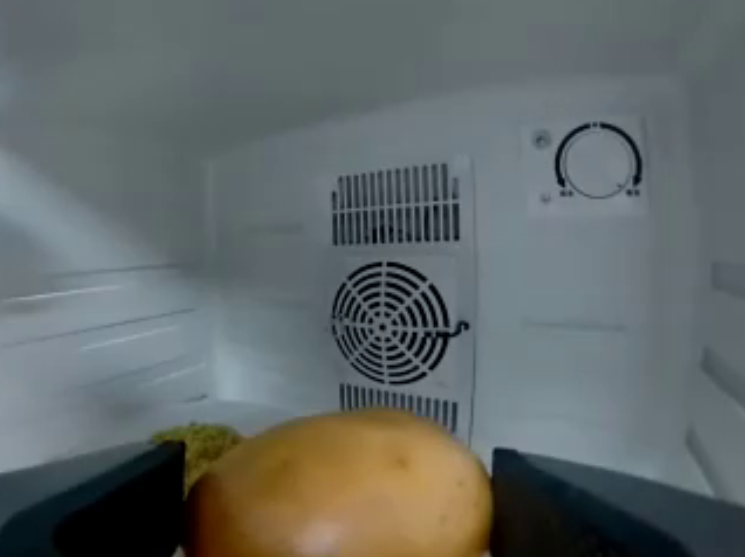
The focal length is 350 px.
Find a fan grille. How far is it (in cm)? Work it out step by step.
Pixel: (392, 321)
Edges: (352, 271), (428, 372)
Span in pixels = √((428 − 352)² + (372 − 271)²) = 126 px
Real span ≈ 8.1 cm
Distance from the camera = focal length × real span / span in pixels = 350 × 8.1 / 126 = 22.5 cm
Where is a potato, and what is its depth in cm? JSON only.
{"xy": [336, 537], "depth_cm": 5.7}
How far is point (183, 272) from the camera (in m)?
0.288
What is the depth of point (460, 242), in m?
0.205
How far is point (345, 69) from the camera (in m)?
0.162
